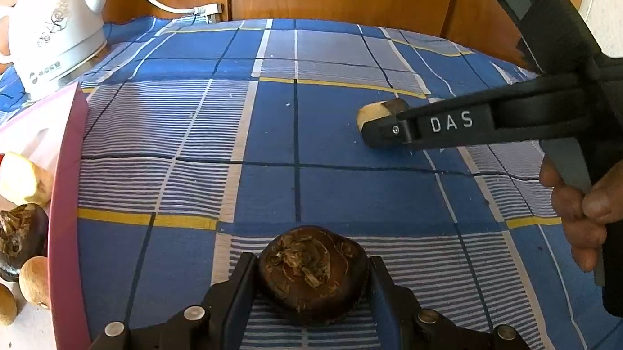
Give me the width of the dark fruit at (313, 272), please.
(A) 1.7 inches
(B) 2.9 inches
Answer: (A) 1.7 inches
